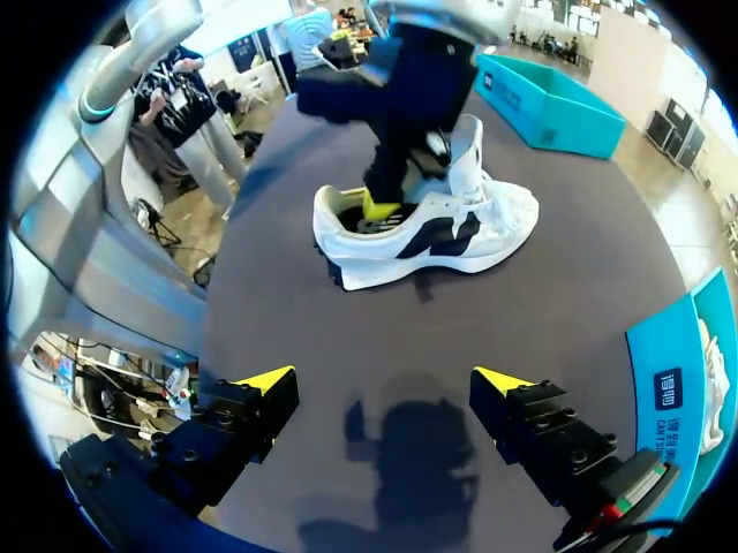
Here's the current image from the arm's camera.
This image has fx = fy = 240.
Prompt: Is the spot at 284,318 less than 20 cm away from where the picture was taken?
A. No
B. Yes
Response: A

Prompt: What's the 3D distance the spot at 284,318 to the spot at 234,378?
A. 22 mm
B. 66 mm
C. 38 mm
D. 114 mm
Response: D

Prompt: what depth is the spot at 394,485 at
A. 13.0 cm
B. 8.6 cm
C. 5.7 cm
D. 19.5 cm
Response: D

